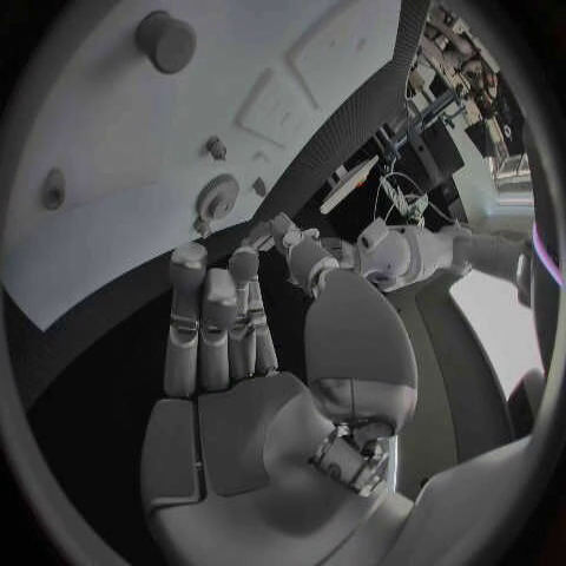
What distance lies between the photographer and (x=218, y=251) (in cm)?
37.9

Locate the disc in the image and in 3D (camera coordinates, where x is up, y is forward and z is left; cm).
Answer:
(217,195), at (8.2, 16.7, 7.2)

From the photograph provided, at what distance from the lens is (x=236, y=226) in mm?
343

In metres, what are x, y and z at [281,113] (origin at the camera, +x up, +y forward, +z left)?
(0.145, 0.133, -0.003)

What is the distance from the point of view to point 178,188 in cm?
12.9

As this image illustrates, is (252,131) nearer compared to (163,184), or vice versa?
(163,184)

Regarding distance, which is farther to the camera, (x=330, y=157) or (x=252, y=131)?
(x=330, y=157)

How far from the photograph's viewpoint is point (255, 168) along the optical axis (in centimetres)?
20.6

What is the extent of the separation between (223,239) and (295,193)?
26.2 cm

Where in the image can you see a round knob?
(164, 40)

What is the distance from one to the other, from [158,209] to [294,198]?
1.483ft

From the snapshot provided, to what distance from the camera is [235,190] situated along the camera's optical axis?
187 mm

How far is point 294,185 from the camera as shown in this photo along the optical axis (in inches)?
15.60

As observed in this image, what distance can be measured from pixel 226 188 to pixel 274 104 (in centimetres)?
9.2

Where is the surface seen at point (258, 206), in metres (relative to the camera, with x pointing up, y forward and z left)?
(0.140, 0.348, 0.046)

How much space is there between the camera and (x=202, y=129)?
0.322 ft

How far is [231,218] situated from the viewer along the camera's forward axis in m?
0.284

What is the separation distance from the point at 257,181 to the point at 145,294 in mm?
248

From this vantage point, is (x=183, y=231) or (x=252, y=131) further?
(x=183, y=231)
